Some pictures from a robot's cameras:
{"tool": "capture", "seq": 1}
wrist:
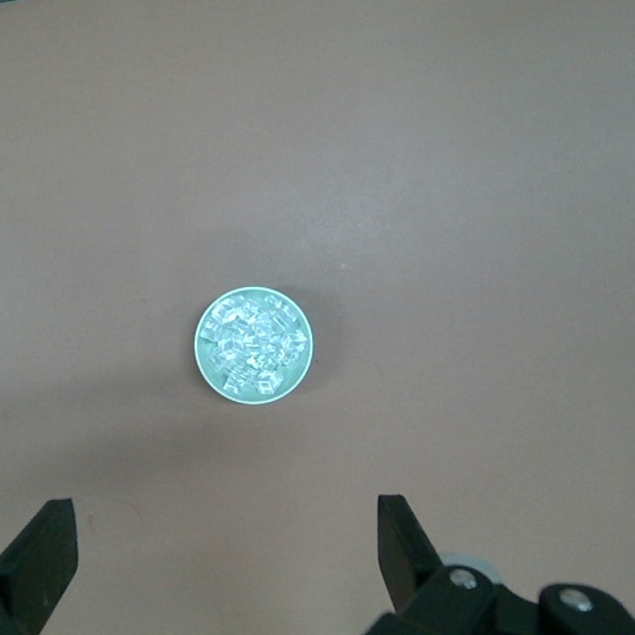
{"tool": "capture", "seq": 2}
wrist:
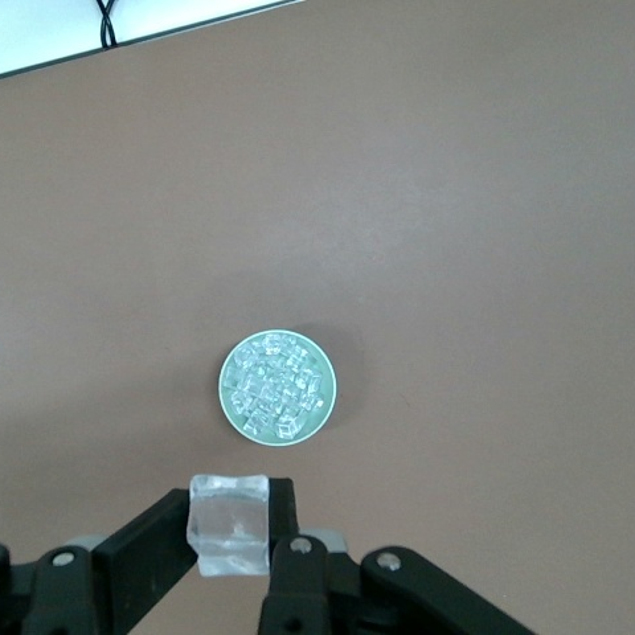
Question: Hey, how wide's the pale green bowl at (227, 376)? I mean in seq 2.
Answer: 14 cm

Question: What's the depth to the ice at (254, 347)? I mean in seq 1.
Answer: 60 cm

